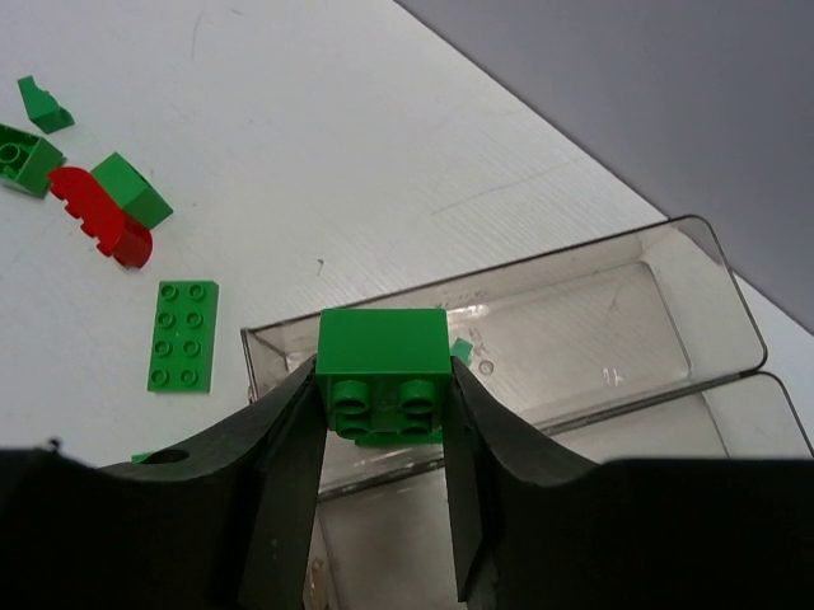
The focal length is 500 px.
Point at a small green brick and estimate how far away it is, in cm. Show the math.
Location: (383, 359)
Endpoints: (317, 376), (450, 376)
Apparent span = 450 − 317 = 133 px
Real span ≈ 3.2 cm
Distance = focal length × real span / apparent span = 500 × 3.2 / 133 = 12.0 cm
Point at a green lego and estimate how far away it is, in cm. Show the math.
Location: (187, 304)
Endpoints: (178, 391), (188, 281)
Apparent span = √((188 − 178)² + (391 − 281)²) = 110 px
Real span ≈ 6.2 cm
Distance = focal length × real span / apparent span = 500 × 6.2 / 110 = 28.2 cm
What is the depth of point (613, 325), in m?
0.287
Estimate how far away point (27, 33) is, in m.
0.338
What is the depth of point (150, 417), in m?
0.276
